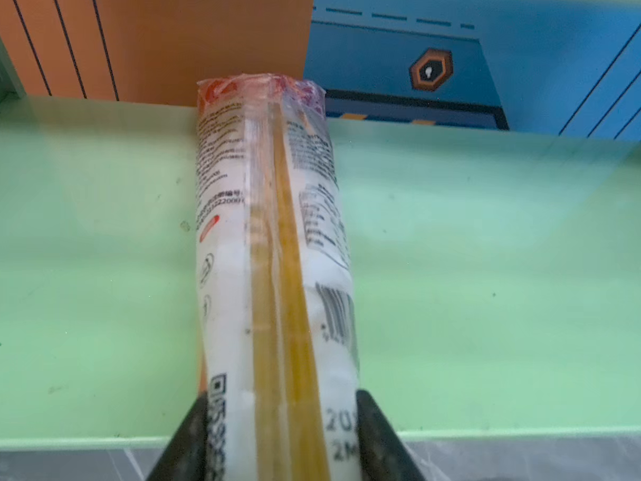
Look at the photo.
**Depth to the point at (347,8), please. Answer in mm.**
324 mm

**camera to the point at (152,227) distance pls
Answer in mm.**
175 mm

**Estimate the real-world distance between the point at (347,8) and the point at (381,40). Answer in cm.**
5 cm

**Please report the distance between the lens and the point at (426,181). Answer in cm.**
24 cm

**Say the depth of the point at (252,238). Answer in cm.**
13 cm

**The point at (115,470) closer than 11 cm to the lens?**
No

